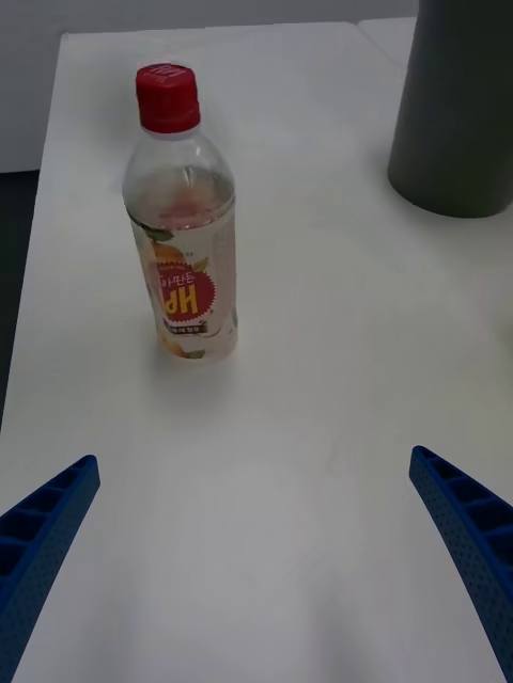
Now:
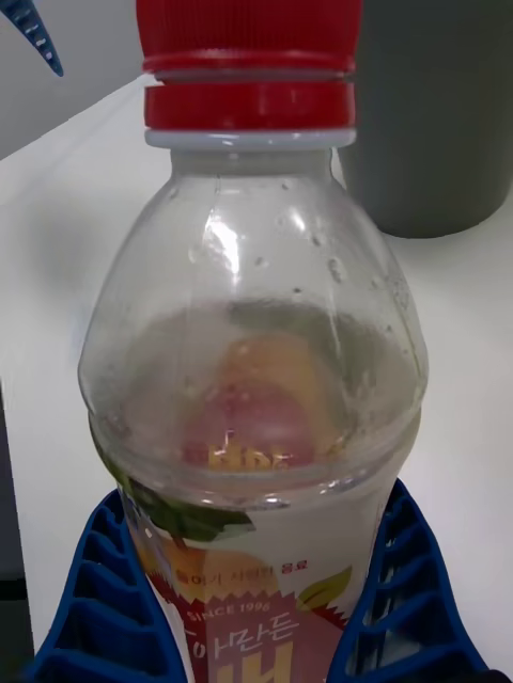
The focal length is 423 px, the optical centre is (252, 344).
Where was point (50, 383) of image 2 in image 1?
[90, 195]
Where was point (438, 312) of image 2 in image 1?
[430, 257]
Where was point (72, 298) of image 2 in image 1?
[130, 147]
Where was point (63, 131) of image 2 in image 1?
[161, 35]
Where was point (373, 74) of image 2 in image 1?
[465, 41]
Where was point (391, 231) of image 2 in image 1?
[415, 194]
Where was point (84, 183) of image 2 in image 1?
hidden
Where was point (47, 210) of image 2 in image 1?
[127, 82]
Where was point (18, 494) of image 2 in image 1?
[34, 257]
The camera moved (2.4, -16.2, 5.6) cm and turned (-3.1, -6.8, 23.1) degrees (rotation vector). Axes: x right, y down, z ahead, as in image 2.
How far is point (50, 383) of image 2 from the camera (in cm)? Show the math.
In image 1: (90, 195)
Lens distortion: small
Corrected for the turn = (90, 195) rotated by (3.1, 6.8, -23.1) degrees = (94, 241)
Disparity in y = 241 - 383 = -142 px
Pixels from centre = 241 - 344 = -103 px
Depth = (focal length * move down - pixels from centre * move ahead) / disparity = (423 * (-16.2) - (-103) * 5.6) / (-142) = (-6852.6 - (-576.8)) / (-142) = -6275.8 / (-142) = 44.2 cm
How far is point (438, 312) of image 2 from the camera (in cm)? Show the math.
In image 1: (430, 257)
Lens distortion: small
Corrected for the turn = (430, 257) rotated by (3.1, 6.8, -23.1) degrees = (437, 150)
Disparity in y = 150 - 312 = -162 px
Pixels from centre = 150 - 344 = -194 px
Depth = (focal length * move down - pixels from centre * move ahead) / disparity = (423 * (-16.2) - (-194) * 5.6) / (-162) = (-6852.6 - (-1086.4)) / (-162) = -5766.2 / (-162) = 35.6 cm
